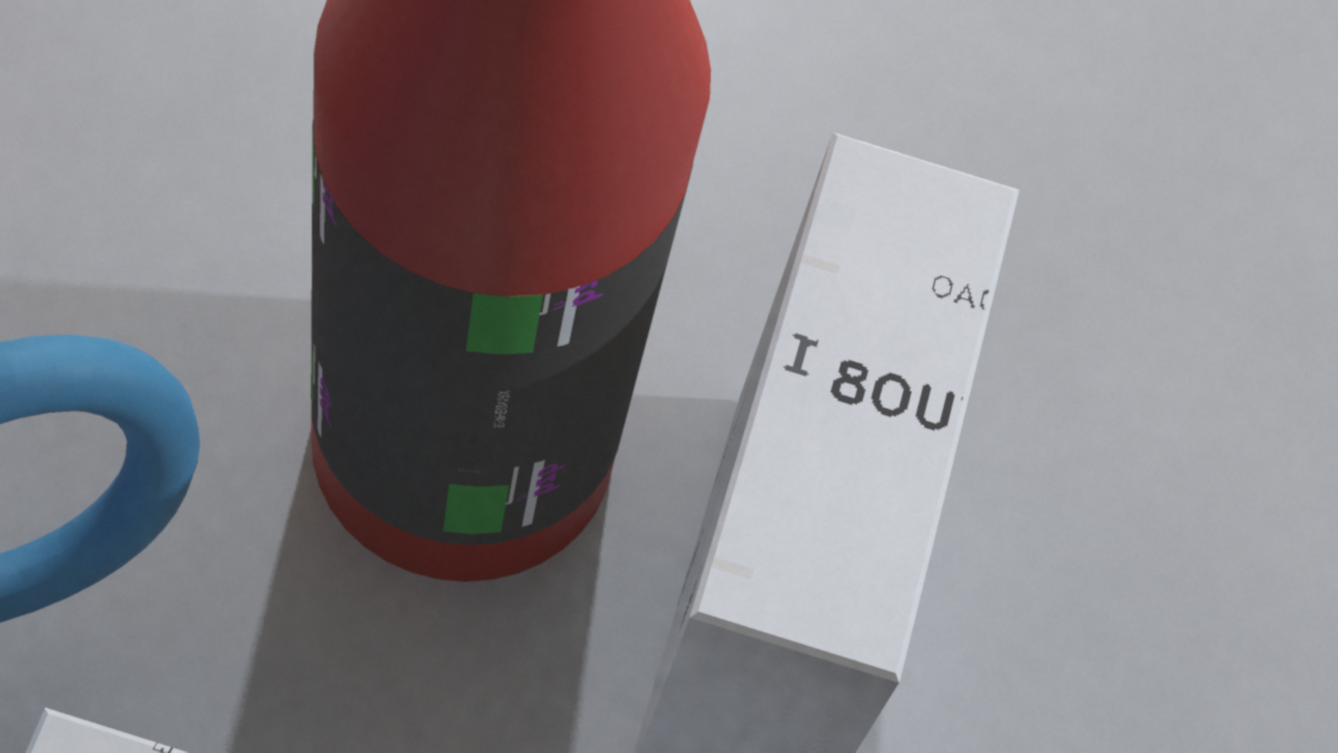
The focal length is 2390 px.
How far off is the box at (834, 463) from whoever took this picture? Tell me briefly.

Somewhere near 30.9 centimeters.

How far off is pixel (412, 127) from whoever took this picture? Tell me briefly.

Somewhere near 28.3 centimeters.

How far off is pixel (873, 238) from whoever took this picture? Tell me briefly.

Somewhere near 32.6 centimeters.

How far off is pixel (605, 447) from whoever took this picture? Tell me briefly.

Somewhere near 36.5 centimeters.

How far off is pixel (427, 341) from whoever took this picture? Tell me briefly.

Somewhere near 31.6 centimeters.

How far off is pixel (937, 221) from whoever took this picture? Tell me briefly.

Somewhere near 32.9 centimeters.

